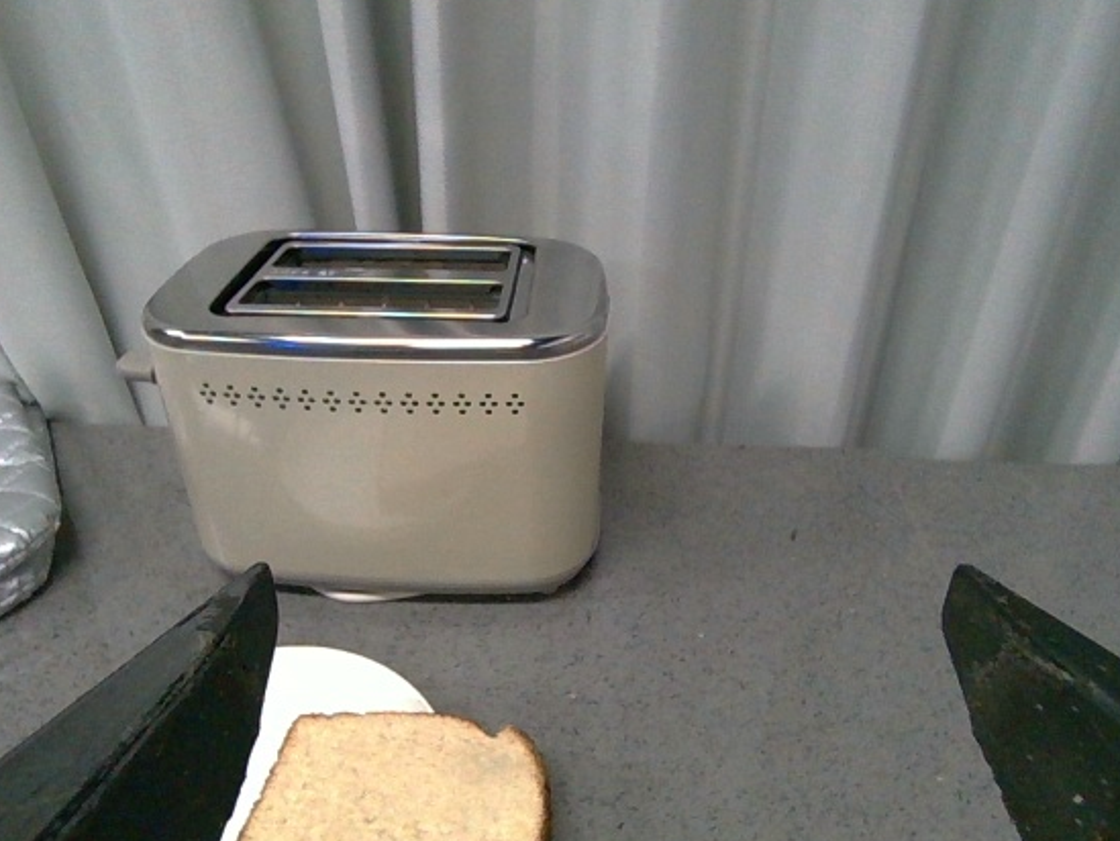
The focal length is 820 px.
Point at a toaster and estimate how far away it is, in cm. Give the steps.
Pixel: (384, 399)
Endpoints: (165, 410), (599, 423)
Apparent size = sqrt((599 - 165)^2 + (423 - 410)^2) = 434 px
Real size ≈ 23.3 cm
Depth = focal length * real size / apparent size = 820 * 23.3 / 434 = 44.0 cm
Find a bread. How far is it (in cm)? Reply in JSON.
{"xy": [374, 797], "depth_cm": 35.5}
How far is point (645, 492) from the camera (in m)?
0.587
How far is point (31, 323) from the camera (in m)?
0.613
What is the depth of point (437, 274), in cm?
46.5
